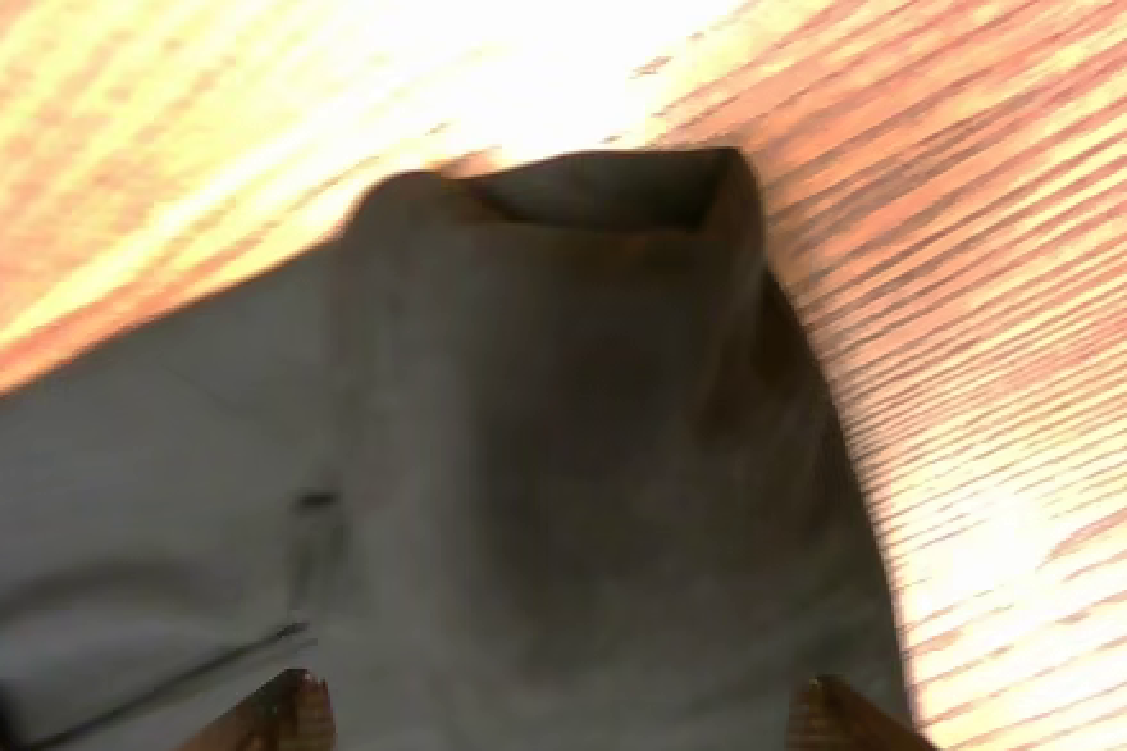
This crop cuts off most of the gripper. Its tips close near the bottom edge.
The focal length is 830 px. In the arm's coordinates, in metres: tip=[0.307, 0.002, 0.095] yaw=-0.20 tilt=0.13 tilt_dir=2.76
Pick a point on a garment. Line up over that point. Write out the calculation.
Garment: pixel (470, 449)
Spot straight below the gripper: (614, 401)
Offset right in the picture ≈ -0.032 m
Offset up in the picture ≈ -0.013 m
Picture right, in the arm's axes = (cos(yaw), sin(yaw)) = (cos(-0.20), sin(-0.20)) = (0.980, -0.199)
Picture up, in the arm's axes = (-sin(yaw), cos(yaw)) = (0.199, 0.980)
Move = offset right × picture right + offset up × picture up = -0.032 × (0.980, -0.199) + (-0.013) × (0.199, 0.980) = (-0.034, -0.006) m
Goal = tip + move = (0.307, 0.002) + (-0.034, -0.006) = (0.273, -0.004) m
Length of the move = √((-0.034)² + (-0.006)²) = 0.035 m
Lined up already (within 0.02 m)? 0.035 ≥ 0.02, so no
